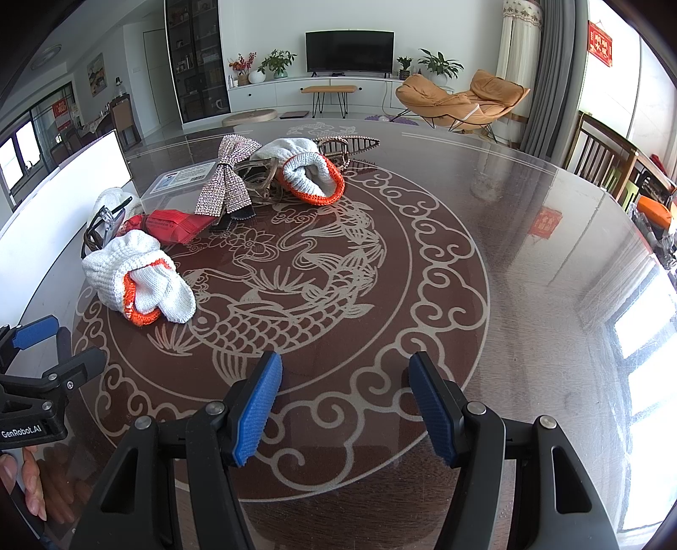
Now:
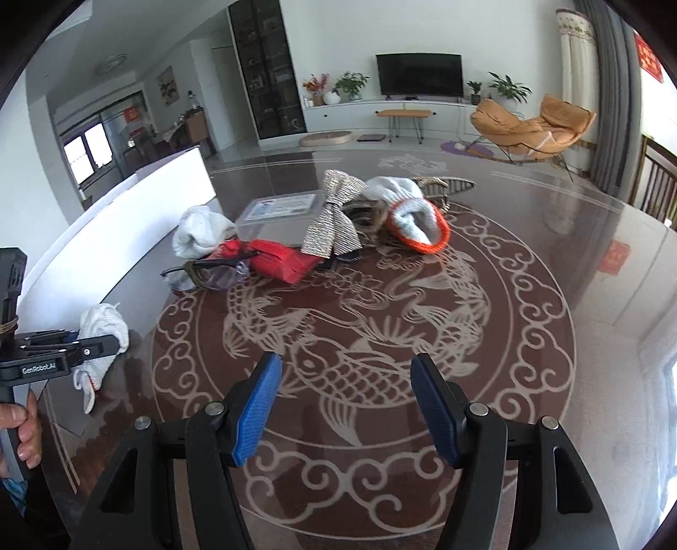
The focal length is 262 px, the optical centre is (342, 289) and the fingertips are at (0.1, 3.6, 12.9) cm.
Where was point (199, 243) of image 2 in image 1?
[108, 222]
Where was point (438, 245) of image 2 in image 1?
[333, 196]
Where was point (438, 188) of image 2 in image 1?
[337, 145]
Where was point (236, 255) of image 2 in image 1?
[138, 228]
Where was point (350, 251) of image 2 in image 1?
[241, 208]
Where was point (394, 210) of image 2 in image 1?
[285, 165]
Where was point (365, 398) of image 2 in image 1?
[255, 347]
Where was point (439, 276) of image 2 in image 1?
[333, 225]
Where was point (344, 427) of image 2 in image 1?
[236, 379]
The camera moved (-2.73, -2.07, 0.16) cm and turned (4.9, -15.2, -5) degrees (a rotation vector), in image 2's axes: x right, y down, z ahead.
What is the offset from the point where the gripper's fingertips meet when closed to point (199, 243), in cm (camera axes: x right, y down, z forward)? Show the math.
Match in image 1: (108, 222)
Lens distortion: too large to triangulate
Depth ≈ 24.8 cm
Right of the camera ≈ -15.4 cm
Down from the camera ≈ -5.1 cm
From the fingertips = (right, down, depth) - fingertips = (-15.4, -5.1, 24.8) - (0.1, 3.6, 12.9) = (-15.5, -8.7, 11.9) cm
Between the fingers? no
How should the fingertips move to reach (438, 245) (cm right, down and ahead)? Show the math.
Match in image 1: (333, 196)
Lens distortion: too large to triangulate
Depth ≈ 21.2 cm
Right of the camera ≈ 8.2 cm
Down from the camera ≈ -3.8 cm
From the fingertips = (right, down, depth) - fingertips = (8.2, -3.8, 21.2) - (0.1, 3.6, 12.9) = (8.1, -7.4, 8.3) cm
Between the fingers? no
